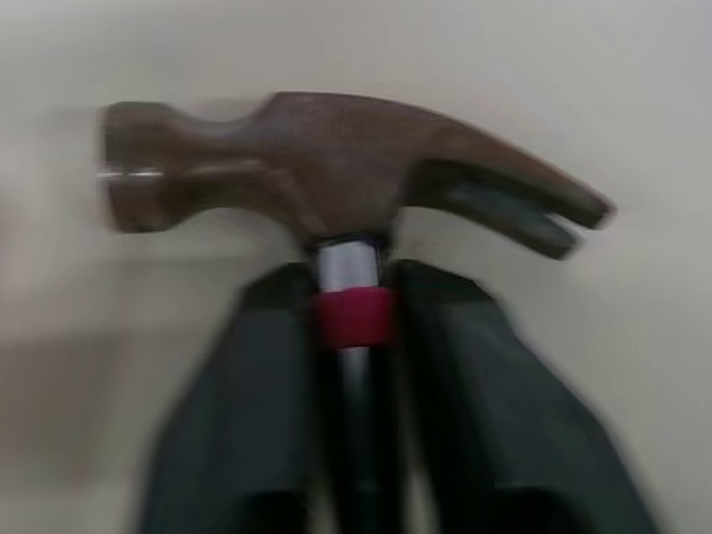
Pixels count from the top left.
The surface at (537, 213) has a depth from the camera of 10.5 centimetres.
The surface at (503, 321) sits 7.9 centimetres from the camera.
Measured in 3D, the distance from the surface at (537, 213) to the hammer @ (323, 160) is 3.4 centimetres.
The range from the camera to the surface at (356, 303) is 9.1 centimetres.
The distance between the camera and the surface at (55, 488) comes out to 9.0 centimetres.
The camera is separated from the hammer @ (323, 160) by 9.7 centimetres.
